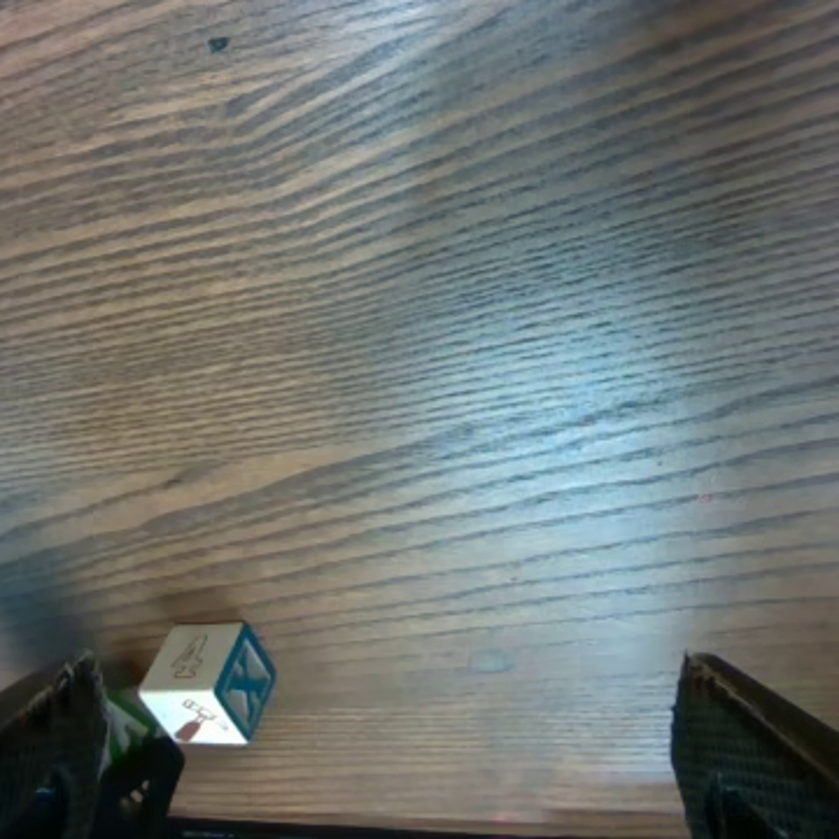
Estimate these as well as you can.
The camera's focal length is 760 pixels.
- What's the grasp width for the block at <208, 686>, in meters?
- About 0.05 m across.
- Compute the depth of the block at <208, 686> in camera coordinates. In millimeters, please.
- It's 244 mm away.
